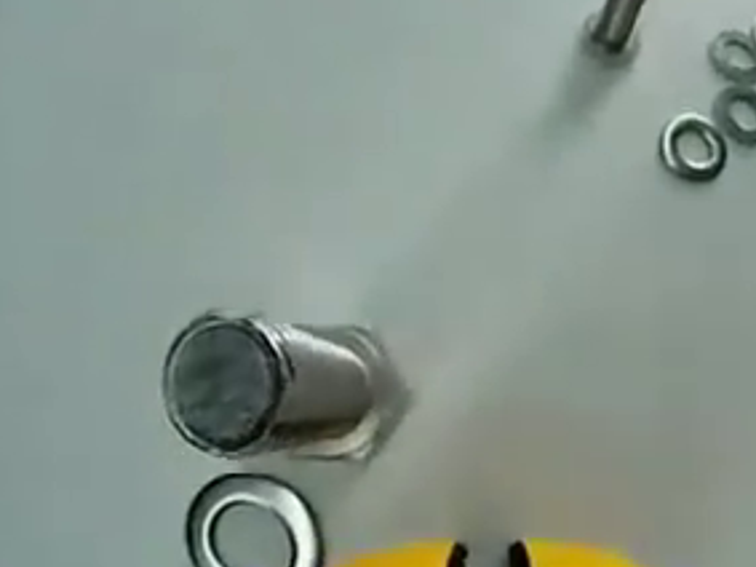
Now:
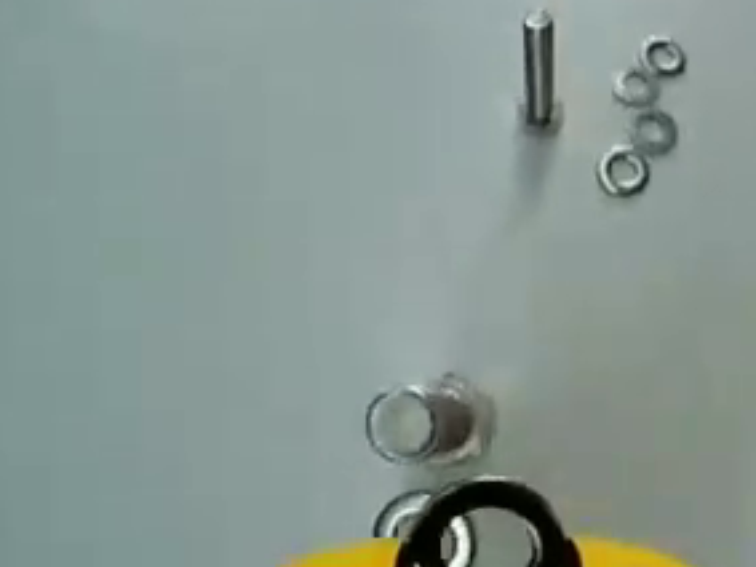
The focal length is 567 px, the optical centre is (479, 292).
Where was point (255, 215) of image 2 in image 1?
[210, 43]
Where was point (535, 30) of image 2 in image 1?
out of view
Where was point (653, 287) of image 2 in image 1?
[684, 307]
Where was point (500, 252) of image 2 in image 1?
[498, 186]
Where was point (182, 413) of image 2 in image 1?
[36, 257]
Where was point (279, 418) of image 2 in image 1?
[134, 303]
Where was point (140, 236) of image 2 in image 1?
[80, 36]
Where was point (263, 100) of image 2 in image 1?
out of view
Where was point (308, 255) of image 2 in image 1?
[250, 108]
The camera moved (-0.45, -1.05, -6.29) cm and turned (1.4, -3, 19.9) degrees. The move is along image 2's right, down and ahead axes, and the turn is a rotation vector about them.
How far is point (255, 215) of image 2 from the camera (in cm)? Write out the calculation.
Match in image 1: (210, 43)
Lens distortion: too large to triangulate
Depth by eye ≈ 22.1 cm
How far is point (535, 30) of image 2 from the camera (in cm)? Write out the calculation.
Match in image 1: out of view, so can't triangulate
Depth by eye ≈ 15.2 cm
